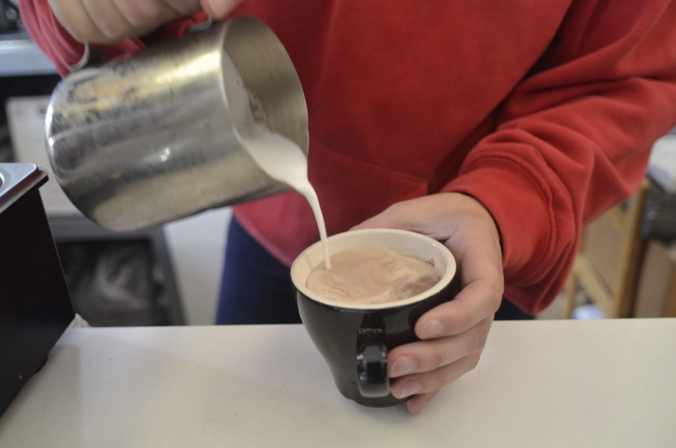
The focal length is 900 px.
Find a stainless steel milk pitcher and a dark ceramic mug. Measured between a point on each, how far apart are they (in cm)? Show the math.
Stainless steel milk pitcher: pixel (173, 126), depth ≈ 43.6 cm
Dark ceramic mug: pixel (366, 322), depth ≈ 45.2 cm
Gap across the image ≈ 13.4 cm
Depth gap = 45.2 - 43.6 = 1.6 cm
Distance = √(gap across the image² + depth gap²) = √(13.4² + 1.6²) = 13.5 cm
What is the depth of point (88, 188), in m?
0.459
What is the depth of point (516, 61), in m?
0.602
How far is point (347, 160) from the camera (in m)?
0.644
